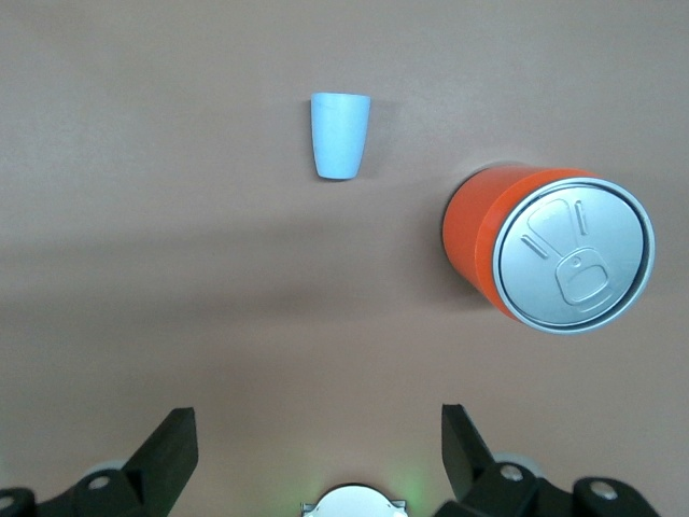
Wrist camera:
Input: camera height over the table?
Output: The lens's height over the table is 61 cm.
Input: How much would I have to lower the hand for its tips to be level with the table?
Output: The fingertips are 47 cm off the table.
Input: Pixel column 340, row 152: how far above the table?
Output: Pixel column 340, row 152 is 5 cm above the table.
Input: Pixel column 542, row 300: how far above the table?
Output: Relative to the table, the height of pixel column 542, row 300 is 21 cm.
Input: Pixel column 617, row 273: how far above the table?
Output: Pixel column 617, row 273 is 21 cm above the table.
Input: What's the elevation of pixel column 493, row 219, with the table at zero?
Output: Pixel column 493, row 219 is 18 cm above the table.
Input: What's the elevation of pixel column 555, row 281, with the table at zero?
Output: Pixel column 555, row 281 is 21 cm above the table.
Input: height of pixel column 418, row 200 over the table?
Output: Measured up from the table, pixel column 418, row 200 is at 0 cm.
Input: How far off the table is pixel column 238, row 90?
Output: Relative to the table, the height of pixel column 238, row 90 is 0 cm.
